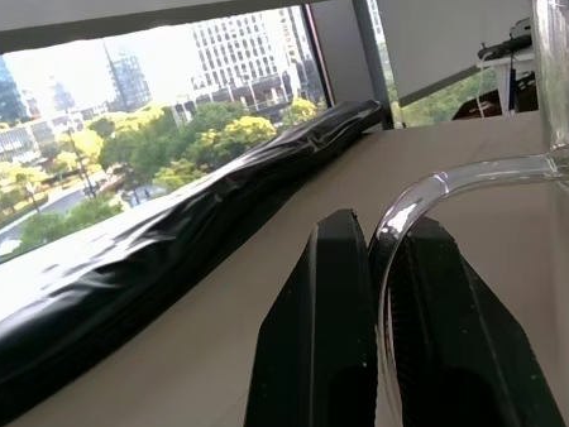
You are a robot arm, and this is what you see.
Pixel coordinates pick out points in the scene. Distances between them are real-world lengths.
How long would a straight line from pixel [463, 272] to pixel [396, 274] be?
About 11 millimetres
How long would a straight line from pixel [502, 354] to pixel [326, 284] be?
About 25 millimetres
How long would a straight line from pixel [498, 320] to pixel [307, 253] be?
About 30 millimetres
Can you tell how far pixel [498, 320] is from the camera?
About 67 millimetres
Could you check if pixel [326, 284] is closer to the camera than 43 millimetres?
No
